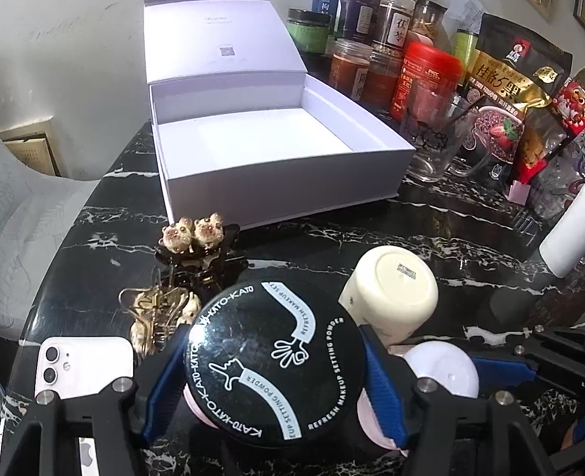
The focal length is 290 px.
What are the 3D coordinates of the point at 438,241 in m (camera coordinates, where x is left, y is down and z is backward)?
(-0.143, 0.002, -0.254)

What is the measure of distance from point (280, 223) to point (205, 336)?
0.15 metres

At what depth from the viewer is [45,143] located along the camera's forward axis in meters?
0.56

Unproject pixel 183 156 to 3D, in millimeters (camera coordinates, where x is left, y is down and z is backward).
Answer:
(113, -87, -275)

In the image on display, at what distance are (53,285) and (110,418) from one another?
0.17m

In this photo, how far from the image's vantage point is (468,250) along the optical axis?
25.4cm

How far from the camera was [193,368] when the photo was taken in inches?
3.39

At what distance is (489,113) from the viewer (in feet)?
1.13

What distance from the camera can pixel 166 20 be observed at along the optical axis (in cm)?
31.1

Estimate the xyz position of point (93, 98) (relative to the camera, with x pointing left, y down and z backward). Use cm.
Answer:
(49.5, -36.3, -52.9)

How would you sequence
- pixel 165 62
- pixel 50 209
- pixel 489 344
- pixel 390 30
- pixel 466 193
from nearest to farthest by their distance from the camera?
1. pixel 489 344
2. pixel 165 62
3. pixel 466 193
4. pixel 390 30
5. pixel 50 209

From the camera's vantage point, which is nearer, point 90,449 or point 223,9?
point 90,449

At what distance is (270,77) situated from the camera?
0.35 m

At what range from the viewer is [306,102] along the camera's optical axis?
39.1 cm

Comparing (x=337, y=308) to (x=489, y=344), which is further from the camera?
(x=489, y=344)

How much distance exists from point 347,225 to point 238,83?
0.25 metres

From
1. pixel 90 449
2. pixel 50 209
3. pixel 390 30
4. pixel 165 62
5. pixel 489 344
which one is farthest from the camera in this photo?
pixel 50 209

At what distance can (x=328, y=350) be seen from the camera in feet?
0.32

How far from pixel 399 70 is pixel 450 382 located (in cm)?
48.8

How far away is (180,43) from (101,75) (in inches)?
14.75

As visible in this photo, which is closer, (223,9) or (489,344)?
(489,344)

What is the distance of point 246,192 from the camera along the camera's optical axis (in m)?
0.20

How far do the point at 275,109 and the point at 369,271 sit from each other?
320mm
